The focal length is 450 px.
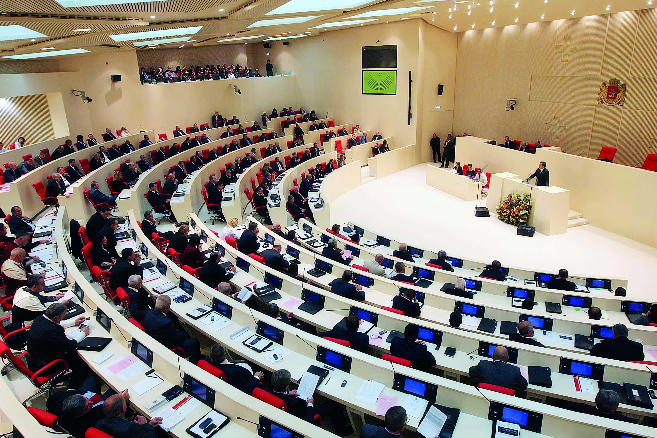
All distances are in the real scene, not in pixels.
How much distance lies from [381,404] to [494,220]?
9.44 metres

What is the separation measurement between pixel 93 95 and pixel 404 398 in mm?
17690

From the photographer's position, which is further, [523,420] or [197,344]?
[197,344]

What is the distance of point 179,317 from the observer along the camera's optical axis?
6001 millimetres

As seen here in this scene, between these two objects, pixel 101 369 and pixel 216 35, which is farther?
pixel 216 35

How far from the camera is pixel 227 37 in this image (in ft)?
57.8

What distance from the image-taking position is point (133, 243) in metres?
8.51

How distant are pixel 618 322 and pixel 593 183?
23.1 ft

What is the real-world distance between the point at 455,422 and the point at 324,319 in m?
2.27

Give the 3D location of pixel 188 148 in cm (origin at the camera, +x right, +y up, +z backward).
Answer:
(-516, 258, -1647)

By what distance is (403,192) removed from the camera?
50.1 ft

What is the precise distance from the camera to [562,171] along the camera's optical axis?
12905 mm

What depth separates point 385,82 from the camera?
1940 centimetres

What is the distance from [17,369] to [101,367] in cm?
139

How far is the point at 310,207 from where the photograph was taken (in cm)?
1174

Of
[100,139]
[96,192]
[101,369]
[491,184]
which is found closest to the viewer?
[101,369]

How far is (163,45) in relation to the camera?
61.0ft

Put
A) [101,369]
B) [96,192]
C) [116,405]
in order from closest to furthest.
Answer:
[116,405], [101,369], [96,192]

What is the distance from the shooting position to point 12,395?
3.88 metres

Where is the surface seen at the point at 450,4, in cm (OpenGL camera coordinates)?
(361, 635, -1339)

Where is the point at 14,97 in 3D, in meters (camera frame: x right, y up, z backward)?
(-11.50, 4.45, -16.22)

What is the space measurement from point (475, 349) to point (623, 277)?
5.85m

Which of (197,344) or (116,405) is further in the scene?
(197,344)
